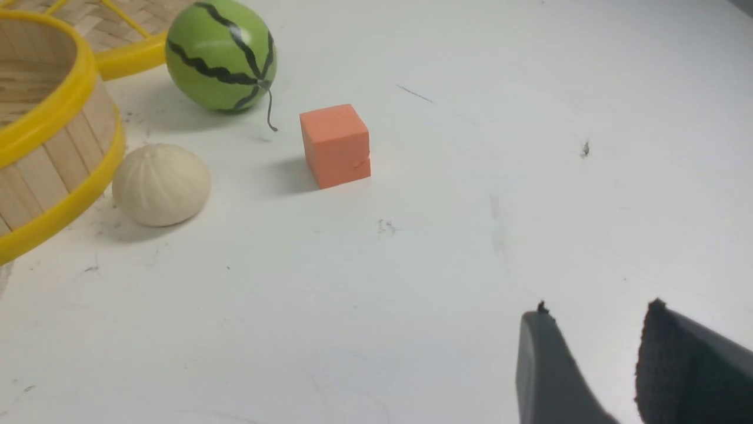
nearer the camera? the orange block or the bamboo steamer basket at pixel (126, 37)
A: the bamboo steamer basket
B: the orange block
B
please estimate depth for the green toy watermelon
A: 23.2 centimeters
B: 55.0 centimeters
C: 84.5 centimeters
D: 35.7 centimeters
D
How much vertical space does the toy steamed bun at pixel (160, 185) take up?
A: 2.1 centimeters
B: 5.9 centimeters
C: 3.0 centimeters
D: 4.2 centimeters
D
